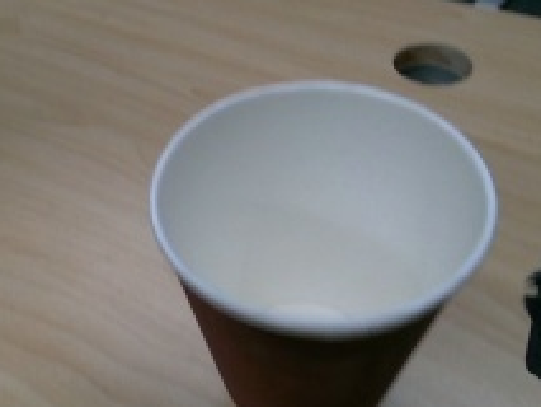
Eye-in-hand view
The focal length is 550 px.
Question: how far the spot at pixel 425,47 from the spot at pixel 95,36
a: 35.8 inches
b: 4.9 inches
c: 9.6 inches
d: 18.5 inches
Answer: c

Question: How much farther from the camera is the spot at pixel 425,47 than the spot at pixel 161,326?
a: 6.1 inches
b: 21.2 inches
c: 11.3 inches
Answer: a

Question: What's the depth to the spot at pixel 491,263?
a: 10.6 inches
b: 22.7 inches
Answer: a

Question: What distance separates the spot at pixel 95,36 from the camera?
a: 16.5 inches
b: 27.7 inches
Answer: a

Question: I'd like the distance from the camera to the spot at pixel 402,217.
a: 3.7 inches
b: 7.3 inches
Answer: b

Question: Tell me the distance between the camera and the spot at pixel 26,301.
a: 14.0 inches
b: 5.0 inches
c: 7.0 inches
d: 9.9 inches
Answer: d

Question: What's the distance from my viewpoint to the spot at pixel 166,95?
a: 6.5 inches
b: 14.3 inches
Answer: b

